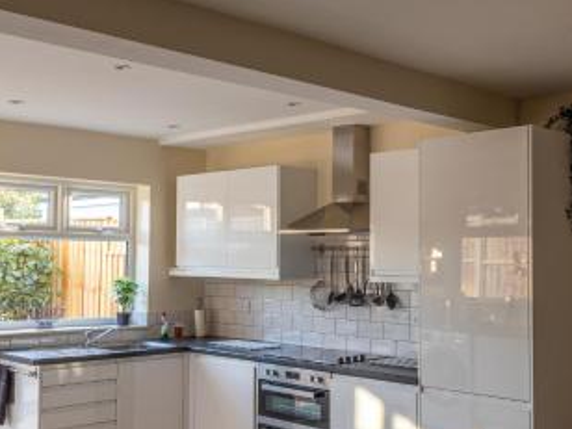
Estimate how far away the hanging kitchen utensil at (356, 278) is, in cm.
526.0
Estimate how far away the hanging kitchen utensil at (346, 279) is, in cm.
532.4
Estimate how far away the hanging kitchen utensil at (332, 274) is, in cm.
548.0
